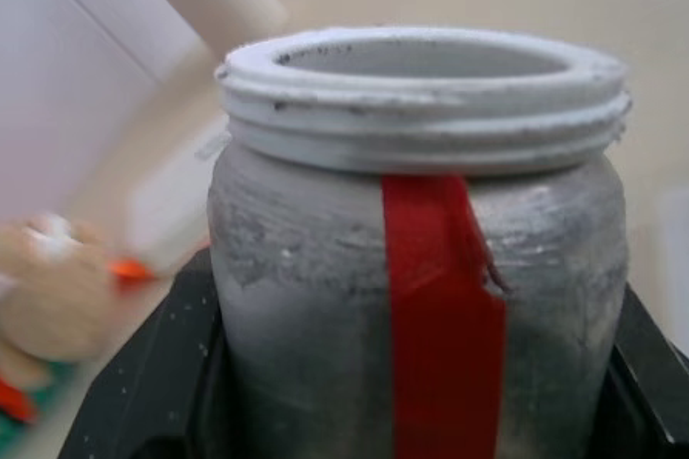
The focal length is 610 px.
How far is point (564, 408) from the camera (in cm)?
6.1
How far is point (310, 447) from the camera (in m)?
0.063
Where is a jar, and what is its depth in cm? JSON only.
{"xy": [336, 110], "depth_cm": 5.4}
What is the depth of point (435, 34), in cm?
7.8
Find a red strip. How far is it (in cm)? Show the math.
Location: (446, 321)
Endpoints: (393, 381), (501, 378)
Size in the image = sqrt((501 - 393)^2 + (381 - 378)^2) = 108 px
Physical size ≈ 1.0 cm
Distance from the camera = focal length * physical size / size in the image = 610 * 1.0 / 108 = 5.6 cm
